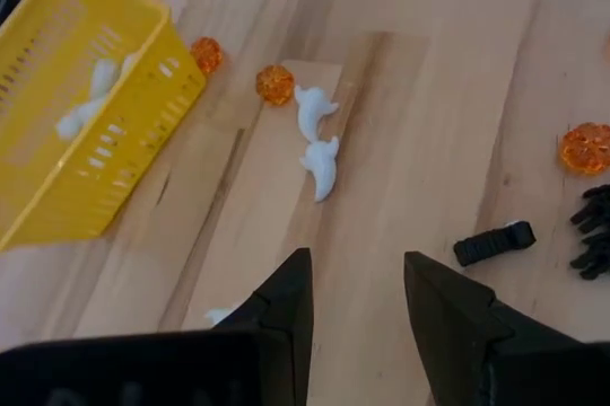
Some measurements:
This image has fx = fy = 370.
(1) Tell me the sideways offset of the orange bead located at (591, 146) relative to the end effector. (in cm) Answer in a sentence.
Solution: Centering the tool tip on the orange bead located at (591, 146) calls for a sideways translation of 9.9 centimetres right.
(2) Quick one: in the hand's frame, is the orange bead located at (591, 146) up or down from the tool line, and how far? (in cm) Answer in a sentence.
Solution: The TCP, moving up or down in the gripper's own frame to center on the orange bead located at (591, 146), needs to go 2.6 centimetres up.
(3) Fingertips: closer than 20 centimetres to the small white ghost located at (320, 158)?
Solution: Yep.
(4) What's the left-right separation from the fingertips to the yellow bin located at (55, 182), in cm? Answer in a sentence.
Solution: Laterally, the yellow bin located at (55, 182) lies away from the gripper tips by 15.4 centimetres left.
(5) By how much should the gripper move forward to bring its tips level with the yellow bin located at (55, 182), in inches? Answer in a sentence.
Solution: Along the gripper's pointing direction, the yellow bin located at (55, 182) lies ahead of the fingertips by 3.0 inches.
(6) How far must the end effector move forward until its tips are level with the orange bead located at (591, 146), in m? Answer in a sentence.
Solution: The approach-axis offset between the TCP and the orange bead located at (591, 146) is 0.063 metres.
